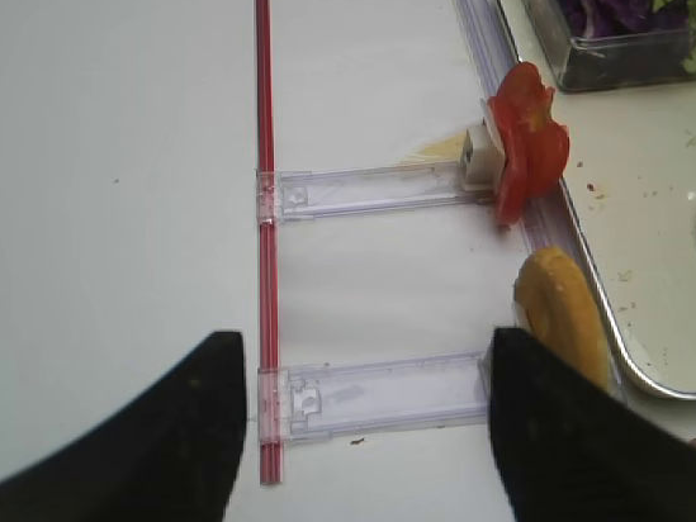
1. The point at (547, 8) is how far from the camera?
44.4 centimetres.
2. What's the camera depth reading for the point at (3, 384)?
34.3 centimetres.
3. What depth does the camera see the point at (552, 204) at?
38.6 centimetres.
